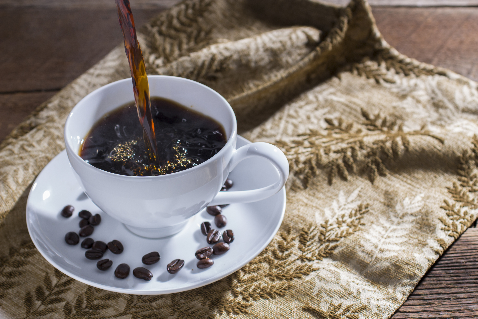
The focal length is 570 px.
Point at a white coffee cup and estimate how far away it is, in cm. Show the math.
Pixel: (173, 188)
Endpoints: (66, 148), (288, 175)
Size in pixels = √((288 − 66)² + (175 − 148)²) = 224 px
Physical size ≈ 12.4 cm
Depth = focal length × physical size ÷ size in pixels = 570 × 12.4 ÷ 224 = 31.6 cm
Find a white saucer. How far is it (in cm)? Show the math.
Pixel: (135, 247)
Endpoints: (30, 234), (276, 230)
Size in pixels = √((276 − 30)² + (234 − 230)²) = 246 px
Physical size ≈ 14.5 cm
Depth = focal length × physical size ÷ size in pixels = 570 × 14.5 ÷ 246 = 33.6 cm
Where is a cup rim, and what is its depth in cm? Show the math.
Pixel: (158, 177)
Endpoints: (63, 138), (236, 129)
Size in pixels = √((236 − 63)² + (138 − 129)²) = 173 px
Physical size ≈ 9.2 cm
Depth = focal length × physical size ÷ size in pixels = 570 × 9.2 ÷ 173 = 30.3 cm
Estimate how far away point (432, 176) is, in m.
0.411
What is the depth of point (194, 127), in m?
0.351
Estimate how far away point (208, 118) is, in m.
0.353
